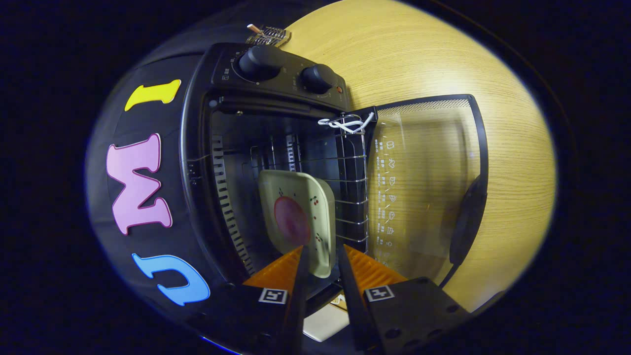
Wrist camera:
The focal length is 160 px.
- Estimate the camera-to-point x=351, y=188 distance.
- About 18.0 cm
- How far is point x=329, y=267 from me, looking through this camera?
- About 16.2 cm
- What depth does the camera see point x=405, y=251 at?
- About 20.2 cm
